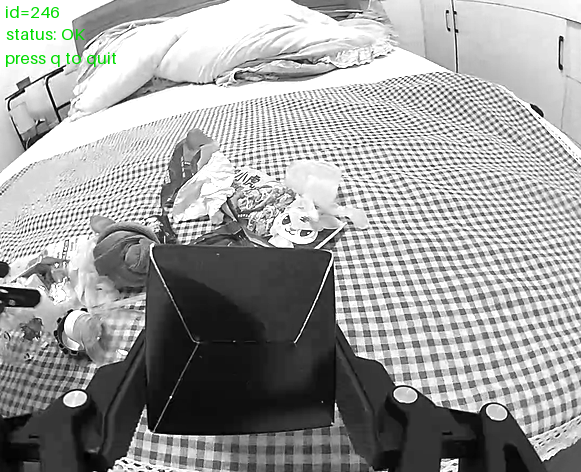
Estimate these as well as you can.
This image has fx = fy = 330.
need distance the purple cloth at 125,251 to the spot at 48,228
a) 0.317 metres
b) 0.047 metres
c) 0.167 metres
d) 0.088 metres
a) 0.317 metres
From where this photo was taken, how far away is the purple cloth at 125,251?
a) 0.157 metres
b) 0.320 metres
b) 0.320 metres
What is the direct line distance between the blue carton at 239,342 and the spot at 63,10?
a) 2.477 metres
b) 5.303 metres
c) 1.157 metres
a) 2.477 metres
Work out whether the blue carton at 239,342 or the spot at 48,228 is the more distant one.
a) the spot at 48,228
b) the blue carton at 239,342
a) the spot at 48,228
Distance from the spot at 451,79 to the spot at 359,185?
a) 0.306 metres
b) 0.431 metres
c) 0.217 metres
b) 0.431 metres
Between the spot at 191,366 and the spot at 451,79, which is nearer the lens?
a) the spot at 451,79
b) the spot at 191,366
b) the spot at 191,366
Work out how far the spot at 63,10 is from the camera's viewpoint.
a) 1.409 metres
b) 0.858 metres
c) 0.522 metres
a) 1.409 metres
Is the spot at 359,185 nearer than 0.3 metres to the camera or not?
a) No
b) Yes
a) No
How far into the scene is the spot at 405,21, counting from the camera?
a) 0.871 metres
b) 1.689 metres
b) 1.689 metres
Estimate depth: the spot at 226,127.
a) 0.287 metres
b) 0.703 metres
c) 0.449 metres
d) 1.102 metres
b) 0.703 metres
